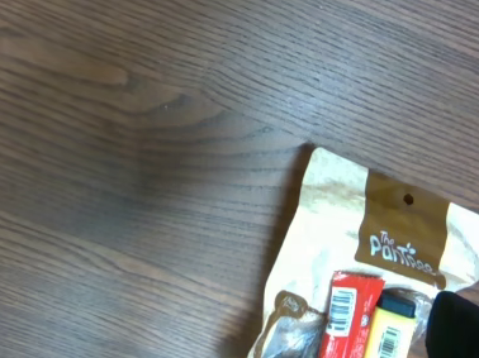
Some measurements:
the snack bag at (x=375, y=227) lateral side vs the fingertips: right
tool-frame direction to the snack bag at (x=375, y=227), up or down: down
